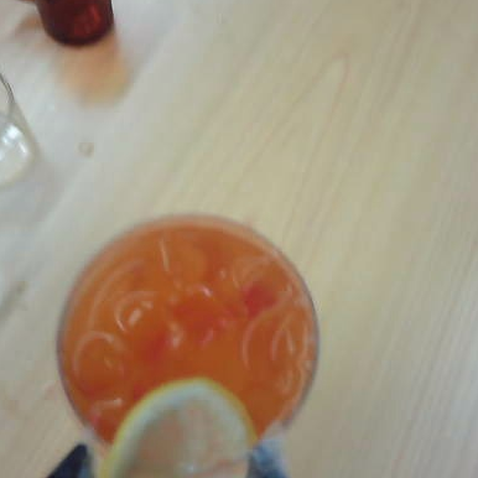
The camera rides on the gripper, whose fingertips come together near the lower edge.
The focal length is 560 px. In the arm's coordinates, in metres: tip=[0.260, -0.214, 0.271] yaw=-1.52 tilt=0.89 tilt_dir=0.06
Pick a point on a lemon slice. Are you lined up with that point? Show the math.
Lemon slice: at (172, 476)
Where the gripper would land if it went straight down: (179, 468)
Gap right in the picture ≈ -0.002 m
Gap up in the picture ≈ -0.002 m
Picture right, in the arm's axes = (cos(yaw), sin(yaw)) = (cos(-1.52), sin(-1.52)) = (0.051, -0.999)
Picture up, in the arm's axes = (-sin(yaw), cos(yaw)) = (0.999, 0.051)
Move = gap right · picture right + gap up · picture up = -0.002 · (0.051, -0.999) + (-0.002) · (0.999, 0.051) = (-0.002, 0.002) m
Target = tip + move = (0.260, -0.214) + (-0.002, 0.002) = (0.258, -0.212) m
Length of the move = √((-0.002)² + 0.002²) = 0.003 m
Lined up (within 0.02 m)? 0.003 < 0.02, so yes
